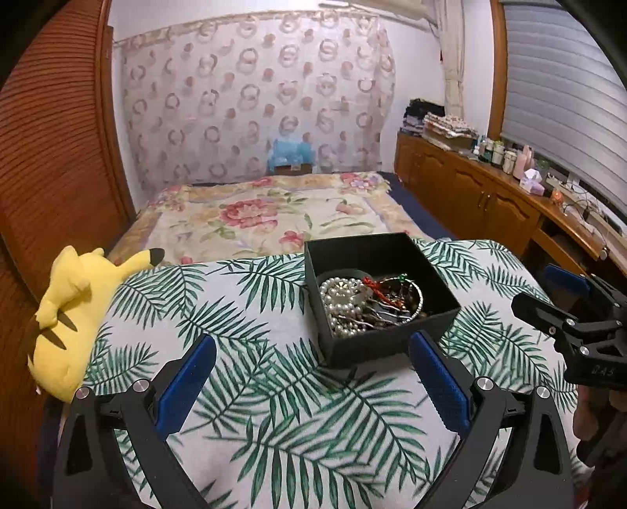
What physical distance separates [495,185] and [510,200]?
13.4 centimetres

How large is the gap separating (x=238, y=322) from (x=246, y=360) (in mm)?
47

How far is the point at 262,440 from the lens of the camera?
157 millimetres

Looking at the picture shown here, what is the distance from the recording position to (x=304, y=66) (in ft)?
4.667

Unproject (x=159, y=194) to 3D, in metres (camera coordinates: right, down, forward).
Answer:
(-0.886, -0.415, 1.143)

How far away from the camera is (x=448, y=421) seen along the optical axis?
0.063m

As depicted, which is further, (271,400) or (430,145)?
(430,145)

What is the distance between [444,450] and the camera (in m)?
0.141

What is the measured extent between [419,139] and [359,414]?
206.0cm

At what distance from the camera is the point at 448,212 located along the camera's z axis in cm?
150.4

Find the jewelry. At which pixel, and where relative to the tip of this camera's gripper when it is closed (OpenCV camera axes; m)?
(368,304), offset (0.059, 0.005, 0.119)

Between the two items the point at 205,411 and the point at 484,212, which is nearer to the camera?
the point at 205,411

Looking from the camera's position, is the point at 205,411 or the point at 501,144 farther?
the point at 501,144

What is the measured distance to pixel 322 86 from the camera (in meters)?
1.557

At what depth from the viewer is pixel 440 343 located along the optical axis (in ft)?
0.746

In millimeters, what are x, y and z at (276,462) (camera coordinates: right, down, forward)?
(-29, 155, 143)

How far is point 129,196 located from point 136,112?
787 millimetres

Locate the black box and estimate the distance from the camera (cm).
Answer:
(392,345), 20.1 cm

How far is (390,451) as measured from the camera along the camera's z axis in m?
0.149
